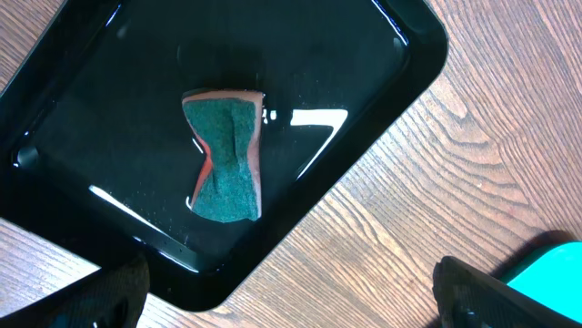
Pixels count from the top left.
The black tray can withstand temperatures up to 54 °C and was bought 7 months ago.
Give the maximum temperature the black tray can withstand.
The black tray can withstand up to 54 °C.
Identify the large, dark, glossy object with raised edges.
It is a black tray.
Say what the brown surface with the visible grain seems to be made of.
It seems to be made of wood, or a wood-look laminate.
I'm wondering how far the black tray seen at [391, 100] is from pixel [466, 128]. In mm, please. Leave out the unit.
90
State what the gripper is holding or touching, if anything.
Nothing
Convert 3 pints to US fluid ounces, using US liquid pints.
48 fluid ounces
